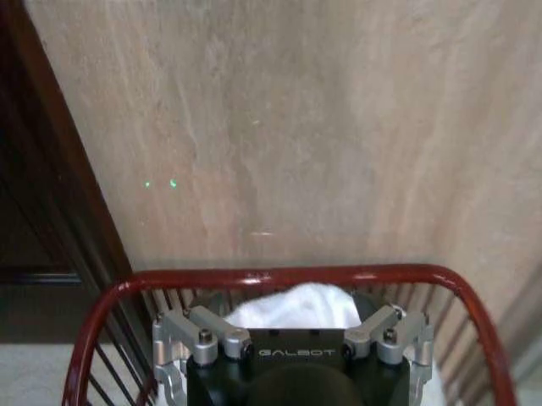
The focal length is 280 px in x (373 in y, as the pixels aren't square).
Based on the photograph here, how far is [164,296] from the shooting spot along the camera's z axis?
350 millimetres

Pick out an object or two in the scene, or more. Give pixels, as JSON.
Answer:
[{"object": "towel", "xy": [296, 307]}]
